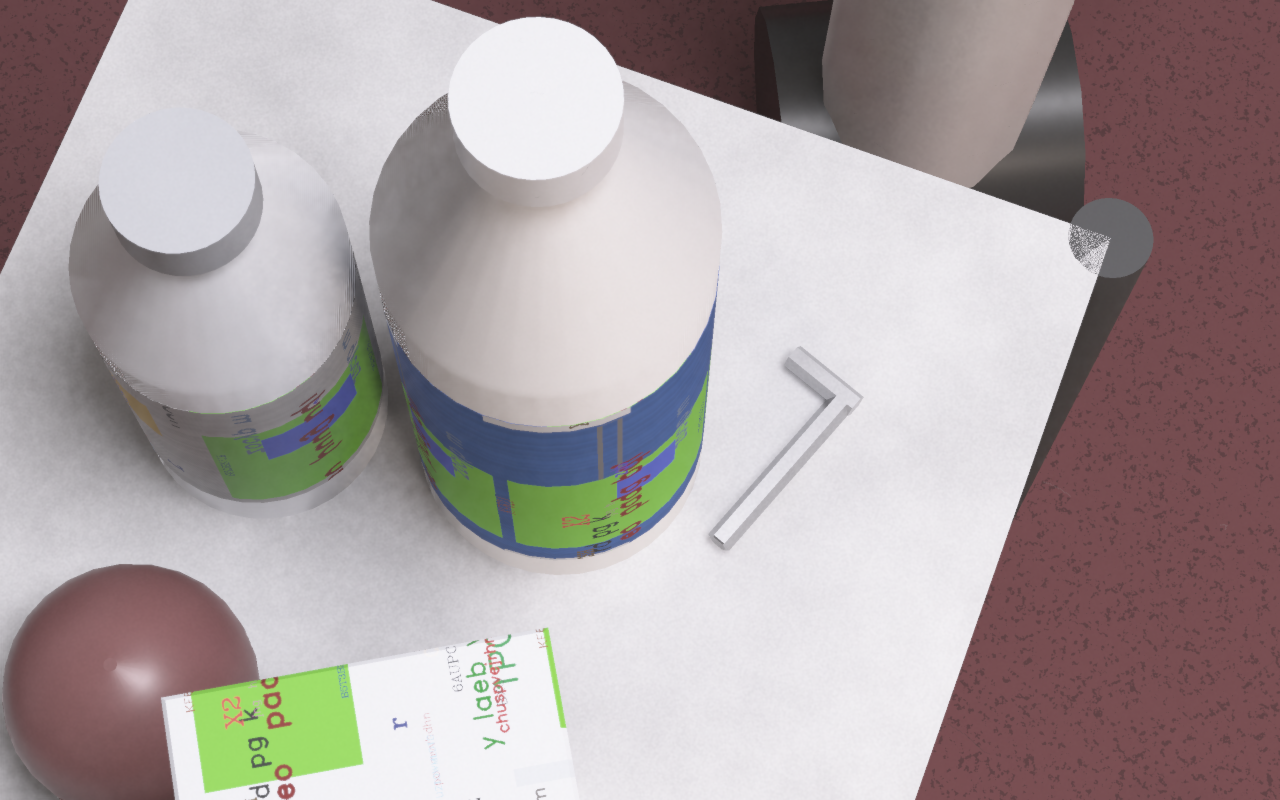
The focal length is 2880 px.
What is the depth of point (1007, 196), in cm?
106.7
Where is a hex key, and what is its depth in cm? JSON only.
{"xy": [794, 449], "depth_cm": 68.5}
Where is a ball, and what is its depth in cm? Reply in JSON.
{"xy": [115, 677], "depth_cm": 61.6}
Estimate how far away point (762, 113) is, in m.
1.126
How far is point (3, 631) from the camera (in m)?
0.677
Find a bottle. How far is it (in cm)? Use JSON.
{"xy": [230, 313], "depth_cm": 57.4}
